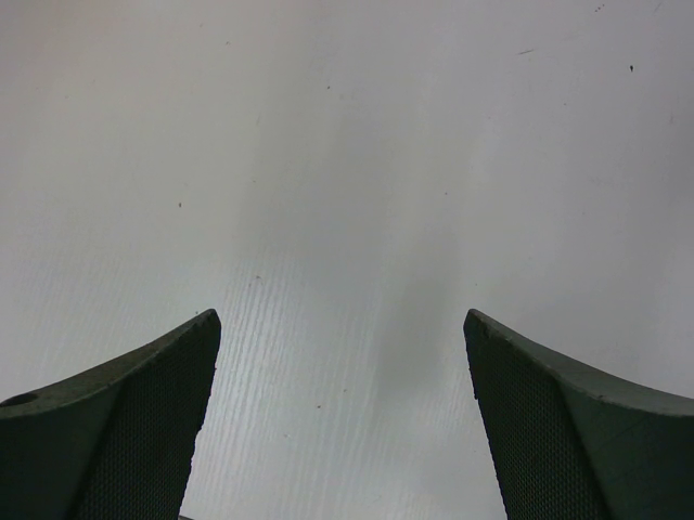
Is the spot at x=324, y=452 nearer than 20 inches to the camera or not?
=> Yes.
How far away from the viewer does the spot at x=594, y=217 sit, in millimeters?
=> 282 millimeters.
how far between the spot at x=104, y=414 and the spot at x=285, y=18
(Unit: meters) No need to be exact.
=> 0.34 meters.
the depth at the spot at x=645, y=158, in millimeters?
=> 285 millimeters.
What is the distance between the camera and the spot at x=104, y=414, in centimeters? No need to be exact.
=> 8 centimeters.
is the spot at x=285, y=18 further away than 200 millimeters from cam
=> Yes.
